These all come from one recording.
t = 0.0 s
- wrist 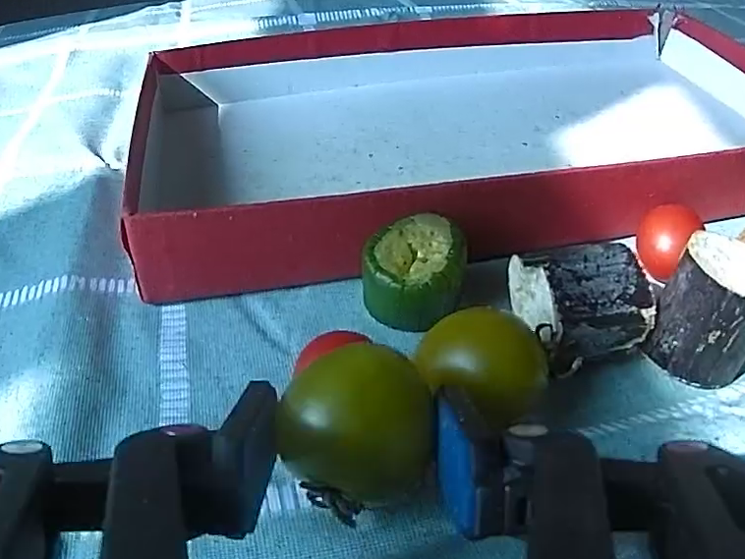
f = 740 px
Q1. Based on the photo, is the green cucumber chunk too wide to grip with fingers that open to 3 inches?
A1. no

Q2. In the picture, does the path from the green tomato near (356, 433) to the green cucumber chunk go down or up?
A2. up

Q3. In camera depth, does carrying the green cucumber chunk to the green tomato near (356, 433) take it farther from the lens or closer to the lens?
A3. closer

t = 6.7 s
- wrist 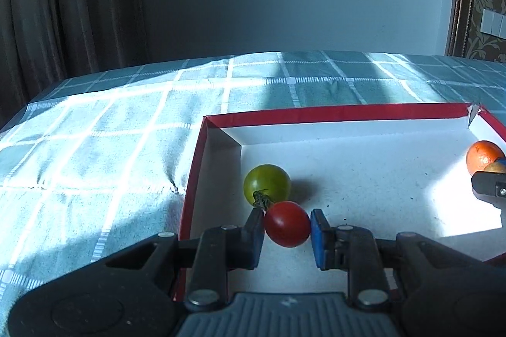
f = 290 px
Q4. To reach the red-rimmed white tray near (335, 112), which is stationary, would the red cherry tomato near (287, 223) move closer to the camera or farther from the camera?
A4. farther

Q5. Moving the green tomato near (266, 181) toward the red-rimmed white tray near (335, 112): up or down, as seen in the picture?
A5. up

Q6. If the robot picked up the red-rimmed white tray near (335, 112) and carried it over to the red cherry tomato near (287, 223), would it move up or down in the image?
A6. down

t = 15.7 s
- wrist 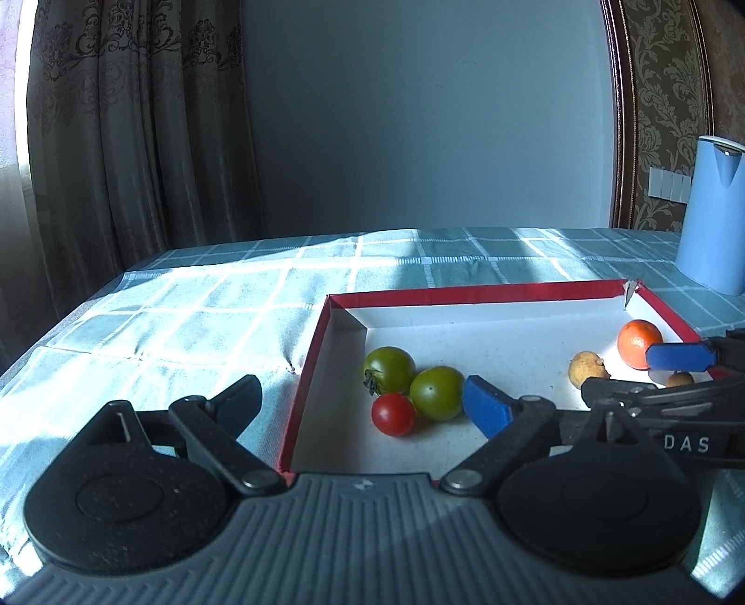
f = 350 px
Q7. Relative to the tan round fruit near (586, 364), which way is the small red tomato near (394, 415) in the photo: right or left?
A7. left

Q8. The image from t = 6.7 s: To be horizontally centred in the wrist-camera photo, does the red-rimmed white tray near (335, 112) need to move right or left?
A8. left

